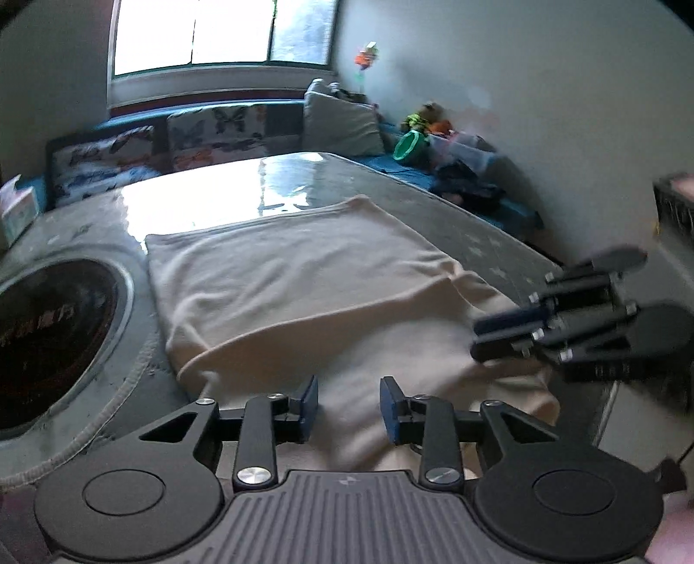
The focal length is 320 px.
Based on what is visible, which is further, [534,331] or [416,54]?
[416,54]

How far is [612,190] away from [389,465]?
190.0cm

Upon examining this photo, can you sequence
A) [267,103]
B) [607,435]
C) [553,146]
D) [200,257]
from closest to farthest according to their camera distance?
[607,435]
[200,257]
[553,146]
[267,103]

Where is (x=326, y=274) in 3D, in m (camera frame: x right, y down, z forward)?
(-0.018, -0.026, 0.275)

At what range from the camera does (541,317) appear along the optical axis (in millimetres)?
185

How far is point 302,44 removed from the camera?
85.36 inches

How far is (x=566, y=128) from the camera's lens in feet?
4.201

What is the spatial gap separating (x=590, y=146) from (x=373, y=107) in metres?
1.559

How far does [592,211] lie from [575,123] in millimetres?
504

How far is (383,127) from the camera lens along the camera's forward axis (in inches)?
83.27

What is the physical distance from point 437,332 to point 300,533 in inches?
7.62

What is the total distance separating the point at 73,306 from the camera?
0.212 meters

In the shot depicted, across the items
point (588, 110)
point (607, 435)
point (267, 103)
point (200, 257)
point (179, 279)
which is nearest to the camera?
point (607, 435)

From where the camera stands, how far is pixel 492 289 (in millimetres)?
266

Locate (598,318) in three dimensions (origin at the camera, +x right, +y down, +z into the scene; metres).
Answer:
(0.143, 0.008, 0.143)

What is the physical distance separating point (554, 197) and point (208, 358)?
1.963 m

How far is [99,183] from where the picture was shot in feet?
3.597

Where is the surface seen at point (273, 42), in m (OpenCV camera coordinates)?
(-0.634, -2.242, 2.017)

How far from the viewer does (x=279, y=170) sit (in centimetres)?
53.4

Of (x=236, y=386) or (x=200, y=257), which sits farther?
(x=200, y=257)

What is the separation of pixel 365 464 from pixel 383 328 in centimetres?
10.2

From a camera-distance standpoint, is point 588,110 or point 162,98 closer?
point 588,110

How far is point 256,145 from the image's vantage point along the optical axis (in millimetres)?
1691
